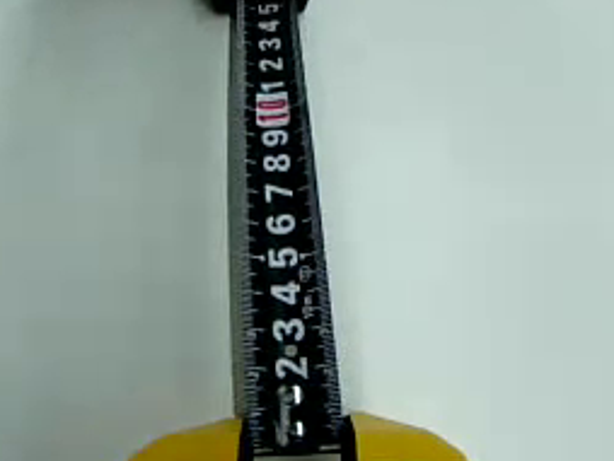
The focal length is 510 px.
Is the breadth of the black tape measure smaller than 10 millimeters? True or false?
=> False.
